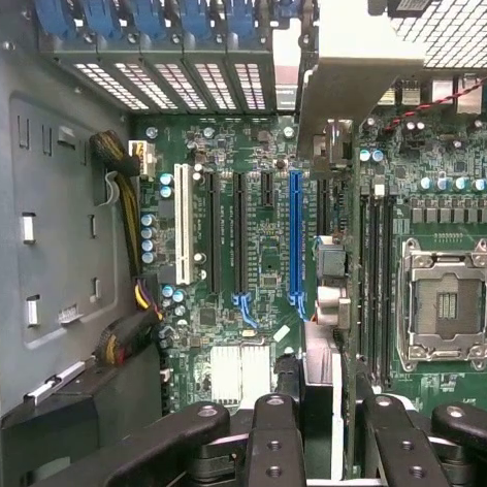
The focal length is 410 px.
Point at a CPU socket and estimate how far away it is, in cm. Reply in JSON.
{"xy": [446, 289], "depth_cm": 30.9}
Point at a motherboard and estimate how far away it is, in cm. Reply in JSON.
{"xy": [453, 196], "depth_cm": 30.6}
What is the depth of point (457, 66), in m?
0.26
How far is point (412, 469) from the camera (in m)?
0.08
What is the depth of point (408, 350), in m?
0.31
